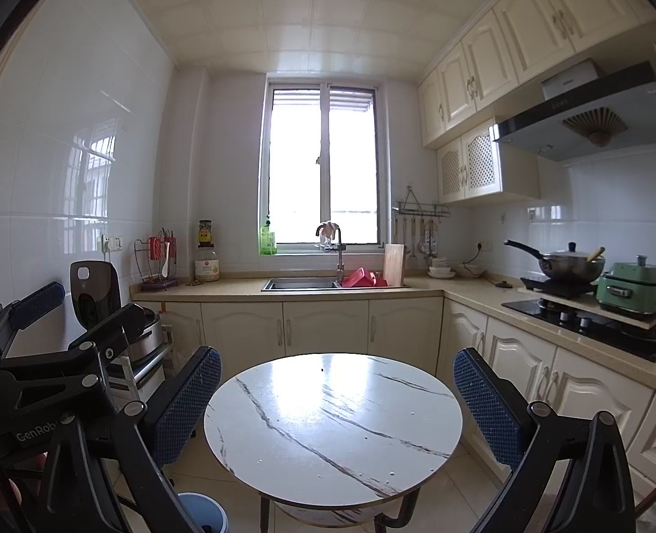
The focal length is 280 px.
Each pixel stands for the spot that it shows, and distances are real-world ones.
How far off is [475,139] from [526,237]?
0.693 metres

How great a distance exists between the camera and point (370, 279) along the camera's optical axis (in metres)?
1.588

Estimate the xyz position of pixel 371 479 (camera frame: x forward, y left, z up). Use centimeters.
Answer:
(34.0, -6.6, -33.4)

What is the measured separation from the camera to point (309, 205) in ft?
6.526

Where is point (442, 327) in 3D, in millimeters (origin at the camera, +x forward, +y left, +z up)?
(1445, -639, -341)

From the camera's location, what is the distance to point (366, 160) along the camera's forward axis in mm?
2032

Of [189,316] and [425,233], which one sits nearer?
[189,316]

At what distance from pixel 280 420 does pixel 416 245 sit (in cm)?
173.2

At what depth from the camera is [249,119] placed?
177.0 centimetres

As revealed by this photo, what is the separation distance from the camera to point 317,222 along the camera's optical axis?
2005mm

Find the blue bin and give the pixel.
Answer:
(203, 516)

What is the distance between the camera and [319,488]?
1.064 ft

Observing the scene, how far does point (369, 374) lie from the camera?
0.713m

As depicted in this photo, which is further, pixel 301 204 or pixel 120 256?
pixel 301 204

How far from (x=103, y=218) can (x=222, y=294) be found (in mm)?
740

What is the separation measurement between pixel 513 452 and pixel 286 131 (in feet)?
7.231

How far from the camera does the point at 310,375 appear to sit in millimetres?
714

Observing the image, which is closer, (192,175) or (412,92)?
(192,175)
